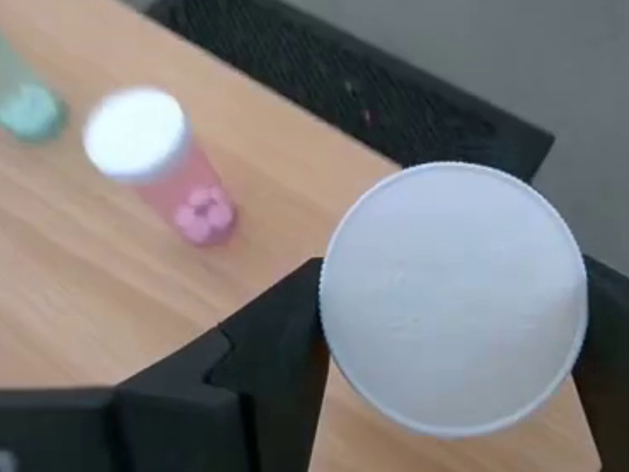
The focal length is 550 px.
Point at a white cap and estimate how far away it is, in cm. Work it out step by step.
Position in the image: (454, 295)
Edge pixels: (453, 162), (453, 437)
Size in the image = 437 − 162 = 275 px
Physical size ≈ 4.4 cm
Distance from the camera = focal length × physical size ÷ size in the image = 550 × 4.4 ÷ 275 = 8.8 cm
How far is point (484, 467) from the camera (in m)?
0.160
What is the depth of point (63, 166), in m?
0.206
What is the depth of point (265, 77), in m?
0.741
